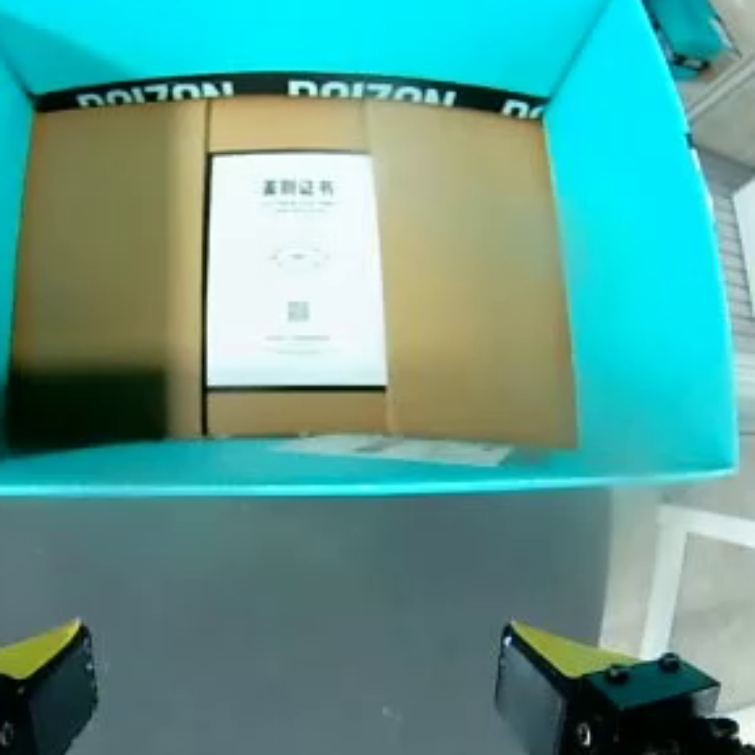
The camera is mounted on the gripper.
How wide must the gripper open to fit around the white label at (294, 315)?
11.2 centimeters

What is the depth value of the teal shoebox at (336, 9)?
25.4 centimeters

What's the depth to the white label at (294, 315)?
34.5 centimeters

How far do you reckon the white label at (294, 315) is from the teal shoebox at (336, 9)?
20.0 centimeters

